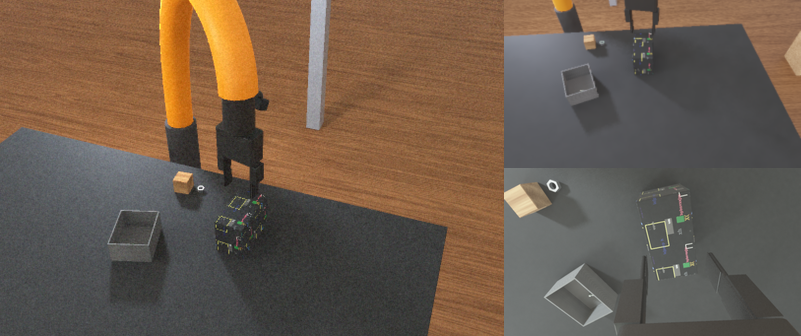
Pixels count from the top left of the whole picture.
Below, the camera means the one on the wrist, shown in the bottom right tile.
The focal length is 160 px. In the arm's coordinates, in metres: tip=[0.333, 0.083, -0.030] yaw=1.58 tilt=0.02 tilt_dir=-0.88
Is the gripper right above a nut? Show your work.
Nut: pixel (551, 187)
Where the gripper would land: (671, 242)
Error right in the picture ≈ -0.185 m
Error up in the picture ≈ 0.072 m
Picture right, in the arm's axes = (cos(yaw), sin(yaw)) = (cos(1.58), sin(1.58)) = (-0.009, 1.000)
Picture up, in the arm's axes = (-sin(yaw), cos(yaw)) = (-1.000, -0.009)
Move = error right × picture right + error up × picture up = -0.185 × (-0.009, 1.000) + 0.072 × (-1.000, -0.009) = (-0.070, -0.186) m
Target = tip + move = (0.333, 0.083) + (-0.070, -0.186) = (0.263, -0.103) m
Length of the move = √((-0.070)² + (-0.186)²) = 0.199 m
Lined up (within 0.02 m)? 0.199 ≥ 0.02, so no
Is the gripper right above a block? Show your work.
Block: pixel (526, 199)
Where the gripper would land: (671, 242)
Error right in the picture ≈ -0.206 m
Error up in the picture ≈ 0.060 m
Picture right, in the arm's axes = (cos(yaw), sin(yaw)) = (cos(1.58), sin(1.58)) = (-0.009, 1.000)
Picture up, in the arm's axes = (-sin(yaw), cos(yaw)) = (-1.000, -0.009)
Move = error right × picture right + error up × picture up = -0.206 × (-0.009, 1.000) + 0.060 × (-1.000, -0.009) = (-0.058, -0.207) m
Target = tip + move = (0.333, 0.083) + (-0.058, -0.207) = (0.275, -0.124) m
Length of the move = √((-0.058)² + (-0.207)²) = 0.215 m
Lined up (within 0.02 m)? 0.215 ≥ 0.02, so no
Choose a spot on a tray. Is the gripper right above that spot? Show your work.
Tray: pixel (579, 297)
Where the gripper would land: (671, 242)
Error right in the picture ≈ -0.208 m
Error up in the picture ≈ -0.170 m
Picture right, in the arm's axes = (cos(yaw), sin(yaw)) = (cos(1.58), sin(1.58)) = (-0.009, 1.000)
Picture up, in the arm's axes = (-sin(yaw), cos(yaw)) = (-1.000, -0.009)
Move = error right × picture right + error up × picture up = -0.208 × (-0.009, 1.000) + (-0.170) × (-1.000, -0.009) = (0.172, -0.206) m
Target = tip + move = (0.333, 0.083) + (0.172, -0.206) = (0.505, -0.123) m
Length of the move = √(0.172² + (-0.206)²) = 0.268 m
Lined up (within 0.02 m)? 0.268 ≥ 0.02, so no
